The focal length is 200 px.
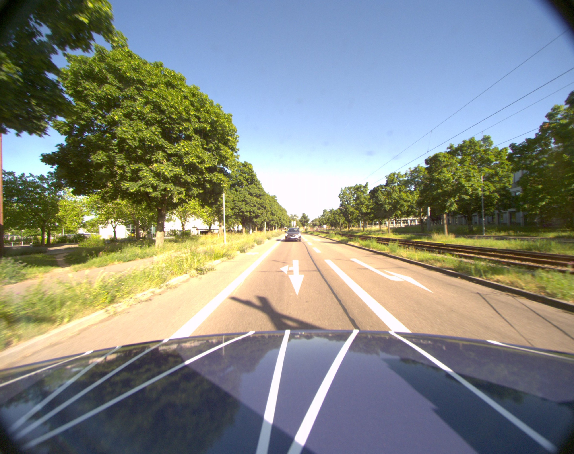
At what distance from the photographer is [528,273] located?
23.8 feet

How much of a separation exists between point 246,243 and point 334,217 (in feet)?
177

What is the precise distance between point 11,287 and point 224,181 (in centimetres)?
889

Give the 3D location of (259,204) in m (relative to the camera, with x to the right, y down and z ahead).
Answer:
(-4.90, -4.11, 34.30)

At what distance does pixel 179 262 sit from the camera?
6.97 meters

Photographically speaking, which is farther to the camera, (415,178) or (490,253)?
(415,178)

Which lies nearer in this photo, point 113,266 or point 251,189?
point 113,266

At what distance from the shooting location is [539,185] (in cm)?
2172

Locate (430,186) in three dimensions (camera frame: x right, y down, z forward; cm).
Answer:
(1420, -420, 2012)

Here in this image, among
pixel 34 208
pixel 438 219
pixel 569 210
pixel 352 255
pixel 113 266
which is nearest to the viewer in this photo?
pixel 113 266

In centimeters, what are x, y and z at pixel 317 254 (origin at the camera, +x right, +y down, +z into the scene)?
(172, 152, 1201)

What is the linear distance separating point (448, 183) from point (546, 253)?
911 centimetres

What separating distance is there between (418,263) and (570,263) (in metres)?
6.62

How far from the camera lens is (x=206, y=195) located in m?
14.6

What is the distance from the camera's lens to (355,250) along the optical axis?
13416mm

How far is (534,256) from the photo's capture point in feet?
31.8

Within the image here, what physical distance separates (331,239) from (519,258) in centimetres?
1578

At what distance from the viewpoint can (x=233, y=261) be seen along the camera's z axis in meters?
10.1

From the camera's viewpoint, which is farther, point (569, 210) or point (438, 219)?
point (438, 219)

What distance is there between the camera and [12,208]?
2750cm

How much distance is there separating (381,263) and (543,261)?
7.70 metres

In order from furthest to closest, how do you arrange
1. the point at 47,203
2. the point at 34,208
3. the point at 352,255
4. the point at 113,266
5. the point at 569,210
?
the point at 47,203
the point at 34,208
the point at 569,210
the point at 352,255
the point at 113,266

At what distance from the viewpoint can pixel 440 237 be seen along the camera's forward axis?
19334mm
